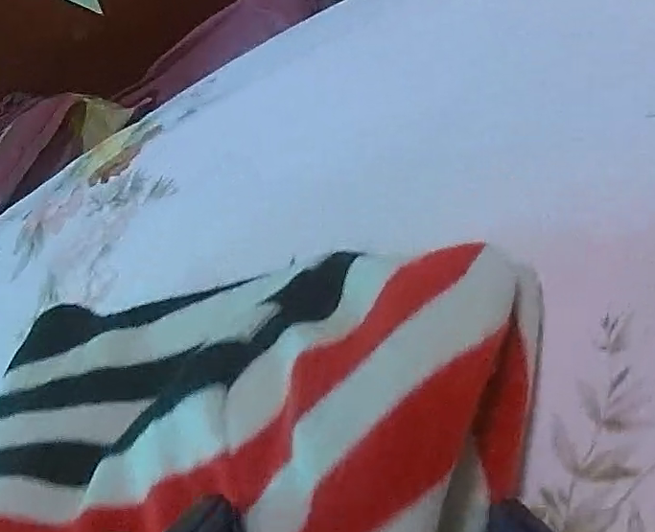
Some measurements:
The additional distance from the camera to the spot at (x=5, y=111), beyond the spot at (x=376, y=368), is 128.2 cm.
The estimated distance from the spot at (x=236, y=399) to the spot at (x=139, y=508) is 3.7 cm.
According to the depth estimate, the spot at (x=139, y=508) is 16.4 cm from the camera.
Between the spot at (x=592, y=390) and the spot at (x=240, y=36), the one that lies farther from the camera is the spot at (x=240, y=36).
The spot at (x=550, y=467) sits 16.5 cm from the camera.
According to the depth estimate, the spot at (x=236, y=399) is 16.7 cm from the camera.
